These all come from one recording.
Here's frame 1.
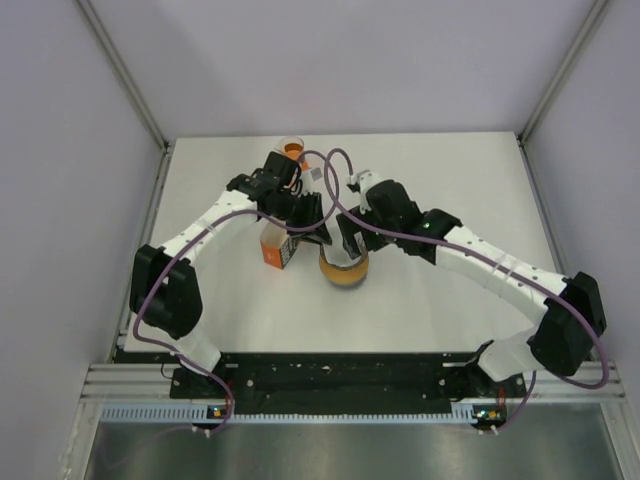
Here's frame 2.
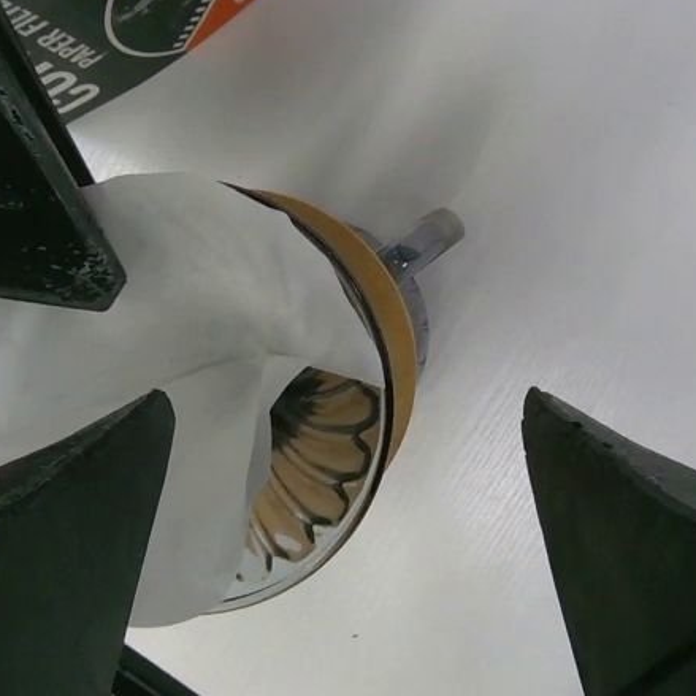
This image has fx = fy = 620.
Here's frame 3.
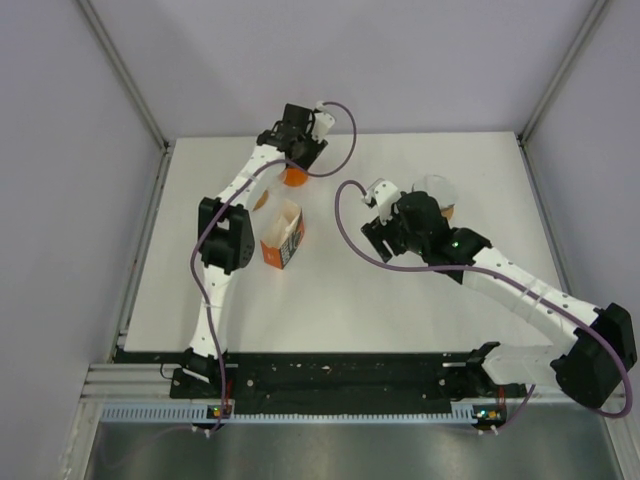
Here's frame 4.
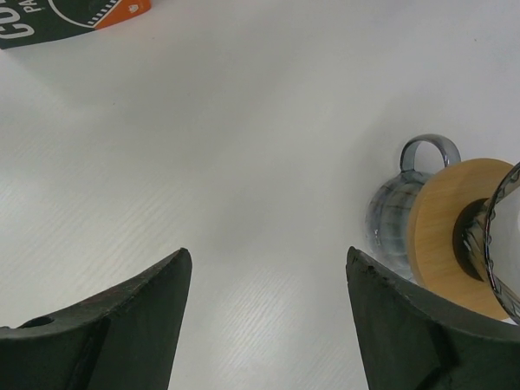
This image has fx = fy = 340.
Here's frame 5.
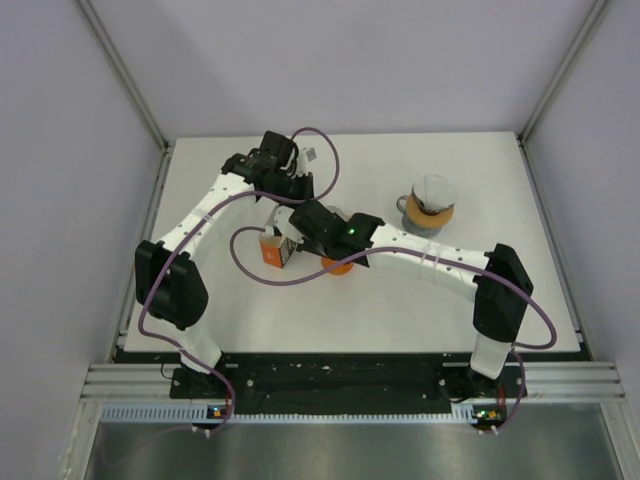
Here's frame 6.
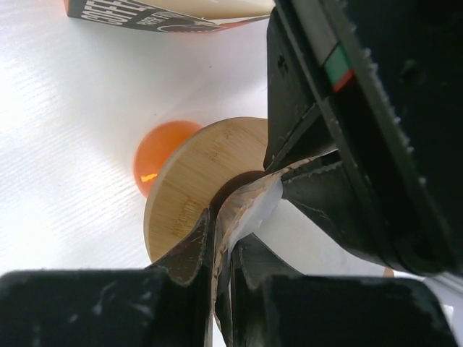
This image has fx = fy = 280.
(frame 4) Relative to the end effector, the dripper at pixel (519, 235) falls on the right.
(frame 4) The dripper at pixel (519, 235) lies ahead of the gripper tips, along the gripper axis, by 18 mm.
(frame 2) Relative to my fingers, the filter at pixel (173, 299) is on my left.
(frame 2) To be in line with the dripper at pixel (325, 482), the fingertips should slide 6 mm to the left.
